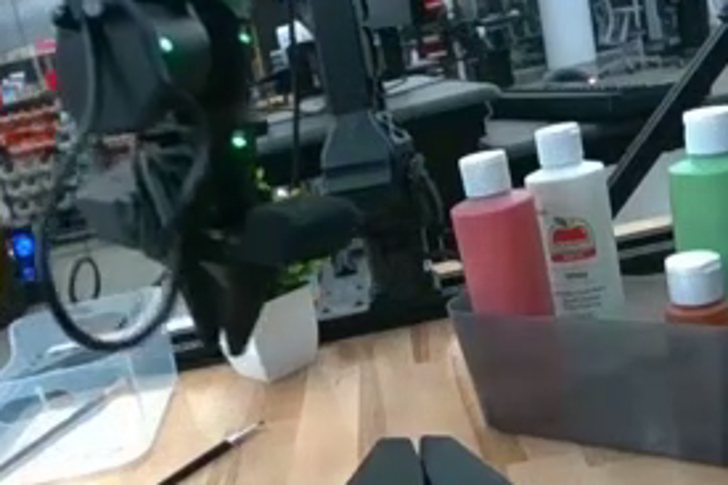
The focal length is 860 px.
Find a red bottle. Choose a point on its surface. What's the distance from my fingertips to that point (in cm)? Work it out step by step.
Where the fingertips would meet: at (417, 471), depth ≈ 11.0 cm
Red bottle: at (504, 263), depth ≈ 50.6 cm
Ahead = object depth - fingertip depth = 50.6 - 11.0 = 39.6 cm
Right of the fingertips ≈ 8.8 cm
Down from the fingertips ≈ -5.3 cm
Total distance = √(ahead² + right² + down²) = √(39.6² + 8.8² + (-5.3)²) = 40.9 cm
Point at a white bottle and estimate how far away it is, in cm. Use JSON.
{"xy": [570, 184], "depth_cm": 52.8}
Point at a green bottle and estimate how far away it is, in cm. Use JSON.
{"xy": [716, 176], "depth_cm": 45.9}
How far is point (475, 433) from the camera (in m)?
0.54
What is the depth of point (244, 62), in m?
0.49
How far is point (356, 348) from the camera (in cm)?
74.0
